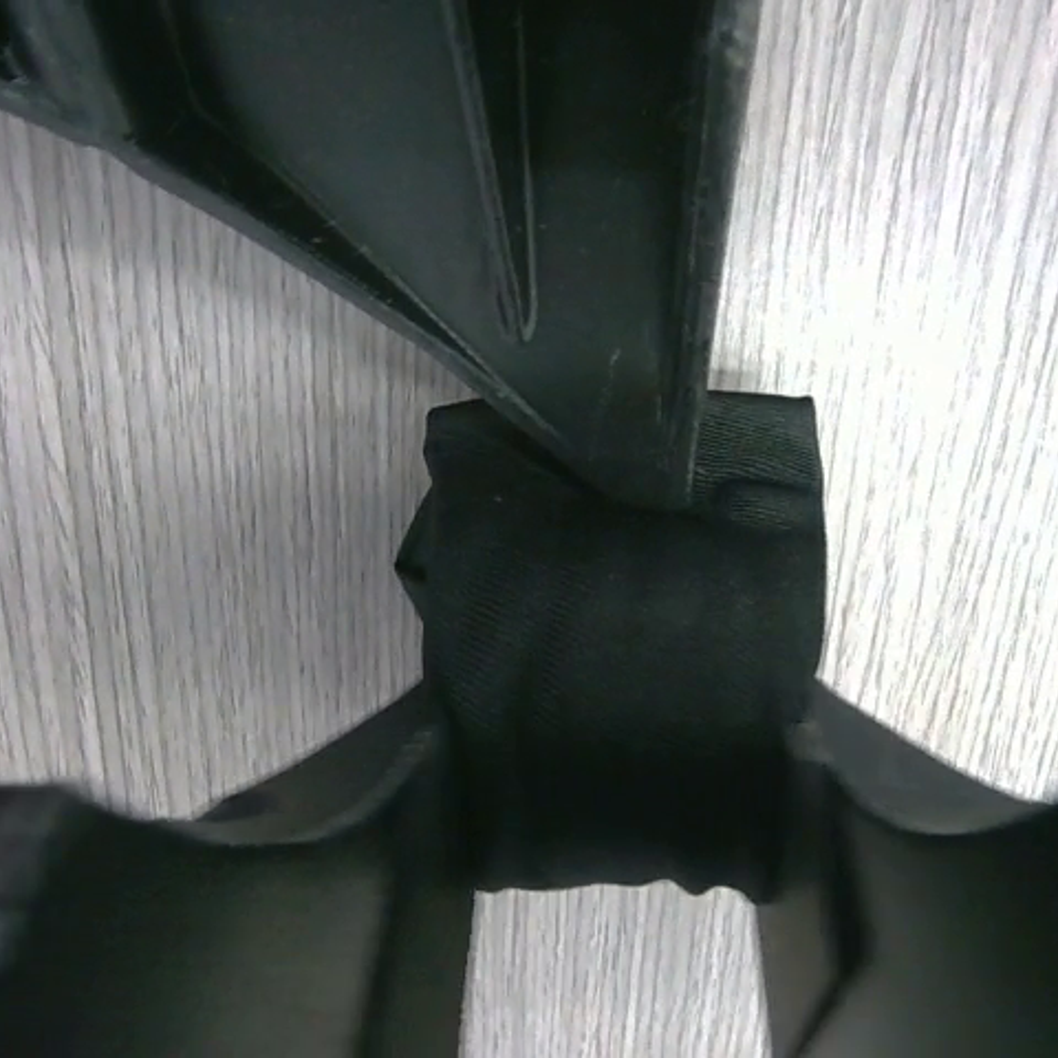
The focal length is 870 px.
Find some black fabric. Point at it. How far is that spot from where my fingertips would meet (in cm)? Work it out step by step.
Where the fingertips would meet: pixel (626, 640), depth ≈ 14.9 cm
Black fabric: pixel (622, 655), depth ≈ 10.9 cm
Forward = object depth - fingertip depth = 10.9 - 14.9 = -4.0 cm
Right of the fingertips ≈ 0.0 cm
Down from the fingertips ≈ -0.3 cm
Distance = √(forward² + right² + down²) = √((-4.0)² + 0.0² + (-0.3)²) = 4.0 cm
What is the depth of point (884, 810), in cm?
7.0
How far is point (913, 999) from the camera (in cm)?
5.7
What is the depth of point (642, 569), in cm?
11.2
